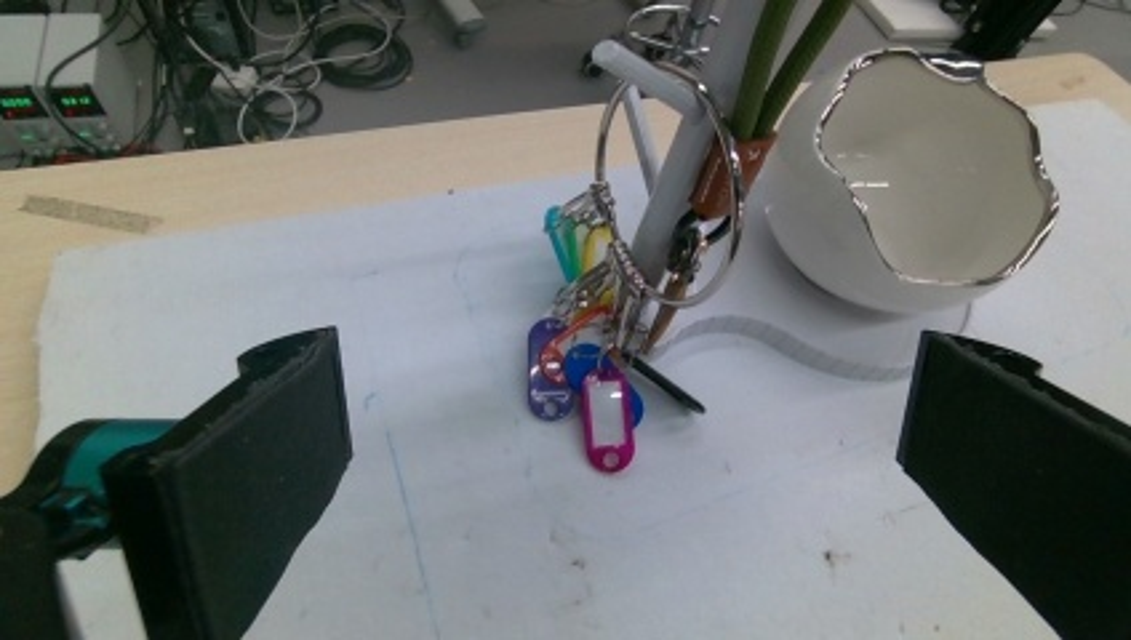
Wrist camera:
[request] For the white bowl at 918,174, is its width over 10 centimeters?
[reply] yep
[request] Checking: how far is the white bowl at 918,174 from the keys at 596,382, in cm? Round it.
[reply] 23 centimeters
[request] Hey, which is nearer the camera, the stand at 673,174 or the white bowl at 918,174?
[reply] the stand
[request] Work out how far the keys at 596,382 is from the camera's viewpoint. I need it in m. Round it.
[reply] 0.27 meters
